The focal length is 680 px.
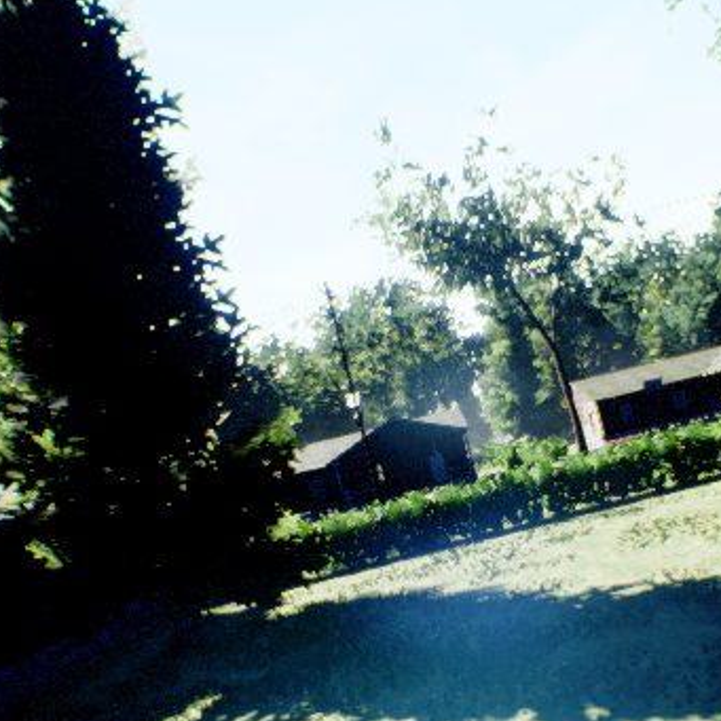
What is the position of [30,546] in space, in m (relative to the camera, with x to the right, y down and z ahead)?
(-7.41, 4.38, 16.12)

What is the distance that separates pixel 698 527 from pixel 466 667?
30.3 ft

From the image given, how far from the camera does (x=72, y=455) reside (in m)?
15.9

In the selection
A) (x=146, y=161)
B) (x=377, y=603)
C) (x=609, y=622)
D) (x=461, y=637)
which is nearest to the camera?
(x=609, y=622)

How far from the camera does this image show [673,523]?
1777 centimetres

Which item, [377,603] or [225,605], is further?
[225,605]

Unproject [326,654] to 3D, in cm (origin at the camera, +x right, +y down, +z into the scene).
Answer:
(-74, 627, 1376)

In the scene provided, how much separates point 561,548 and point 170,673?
10909 millimetres

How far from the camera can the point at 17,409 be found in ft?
58.7

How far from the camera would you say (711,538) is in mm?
14935

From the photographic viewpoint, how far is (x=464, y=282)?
44310mm

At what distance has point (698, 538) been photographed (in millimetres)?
15292

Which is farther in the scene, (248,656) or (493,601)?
(248,656)

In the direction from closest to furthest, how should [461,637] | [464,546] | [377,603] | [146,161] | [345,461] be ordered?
[461,637] < [377,603] < [146,161] < [464,546] < [345,461]

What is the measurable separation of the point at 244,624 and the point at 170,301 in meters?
9.37

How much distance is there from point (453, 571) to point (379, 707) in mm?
9845

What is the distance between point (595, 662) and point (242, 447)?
13.4 meters

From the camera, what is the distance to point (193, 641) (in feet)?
59.1

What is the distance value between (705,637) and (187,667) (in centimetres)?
1235

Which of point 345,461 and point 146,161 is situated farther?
point 345,461

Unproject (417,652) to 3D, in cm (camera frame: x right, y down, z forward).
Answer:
(106, 557, 1210)

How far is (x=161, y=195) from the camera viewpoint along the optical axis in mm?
19374

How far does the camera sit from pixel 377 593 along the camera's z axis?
1911cm
